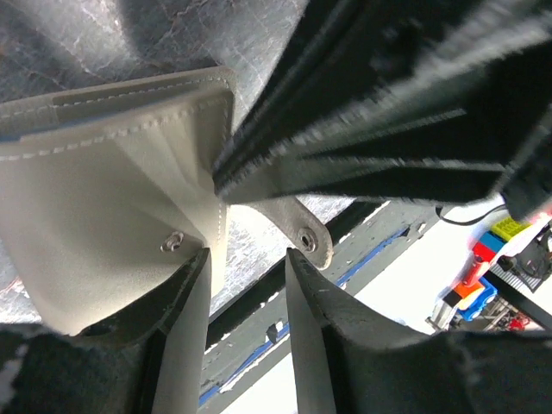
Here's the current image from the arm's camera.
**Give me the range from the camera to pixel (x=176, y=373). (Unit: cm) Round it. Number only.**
8

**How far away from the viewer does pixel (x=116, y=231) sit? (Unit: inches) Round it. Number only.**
4

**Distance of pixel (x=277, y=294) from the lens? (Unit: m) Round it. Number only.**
0.26

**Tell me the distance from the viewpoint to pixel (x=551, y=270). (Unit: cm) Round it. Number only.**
344

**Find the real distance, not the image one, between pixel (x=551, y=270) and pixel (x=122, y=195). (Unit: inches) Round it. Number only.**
165

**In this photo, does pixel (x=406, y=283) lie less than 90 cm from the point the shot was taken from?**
yep

